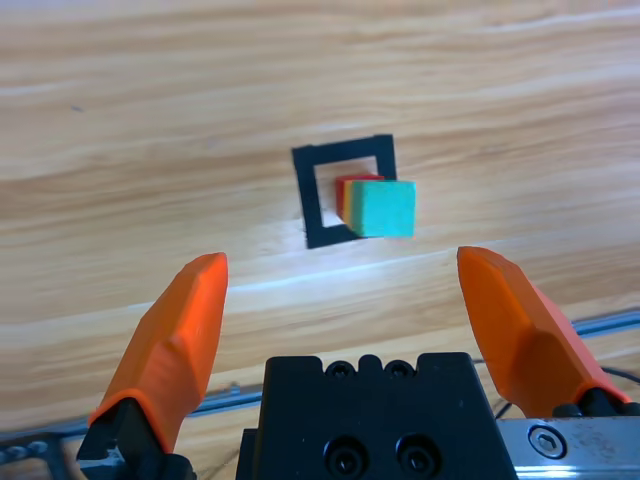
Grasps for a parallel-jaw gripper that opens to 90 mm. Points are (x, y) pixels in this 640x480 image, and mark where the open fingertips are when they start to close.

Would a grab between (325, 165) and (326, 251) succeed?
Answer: No

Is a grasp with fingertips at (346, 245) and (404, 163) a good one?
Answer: Yes

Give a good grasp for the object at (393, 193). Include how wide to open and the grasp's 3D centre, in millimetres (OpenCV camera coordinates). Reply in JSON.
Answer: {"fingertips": [[327, 216], [426, 192]], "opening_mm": 87, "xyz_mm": [49, -32, 329]}

